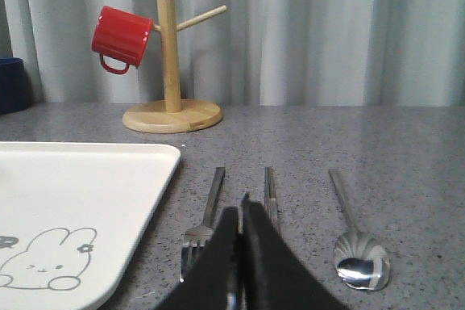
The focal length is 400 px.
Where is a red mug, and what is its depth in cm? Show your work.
Position in the image: (121, 34)
Edge pixels: (93, 34), (144, 49)
Span in the image = sqrt((144 - 93)**2 + (49 - 34)**2) = 53 px
Real span ~ 6.8 cm
Distance from the camera = focal length * real span / span in the image = 400 * 6.8 / 53 = 51.3 cm
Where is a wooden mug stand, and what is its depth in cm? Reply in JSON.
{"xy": [171, 115], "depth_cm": 59.0}
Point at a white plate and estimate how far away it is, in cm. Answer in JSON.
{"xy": [67, 207], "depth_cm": 35.6}
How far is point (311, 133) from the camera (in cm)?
54.5
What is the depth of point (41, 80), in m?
0.707
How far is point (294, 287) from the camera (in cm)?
7.2
